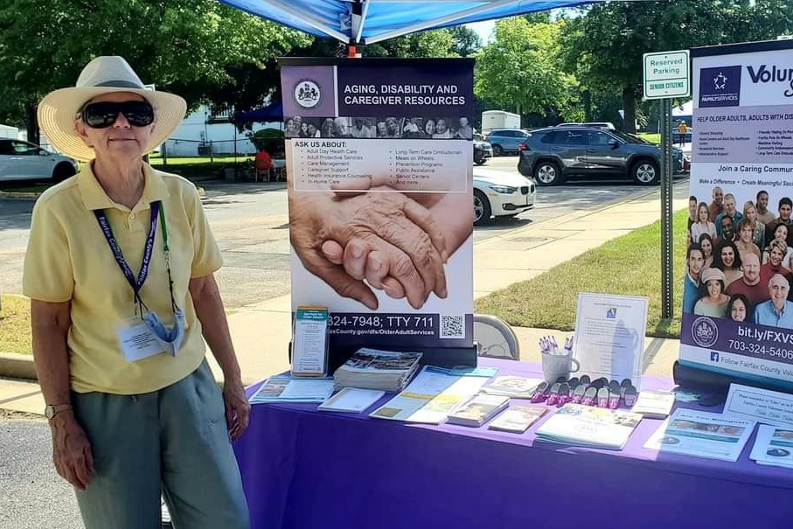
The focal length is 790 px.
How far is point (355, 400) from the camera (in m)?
3.082
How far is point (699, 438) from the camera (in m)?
2.631
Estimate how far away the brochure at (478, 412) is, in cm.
291.2
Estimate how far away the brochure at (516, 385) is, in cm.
322.3
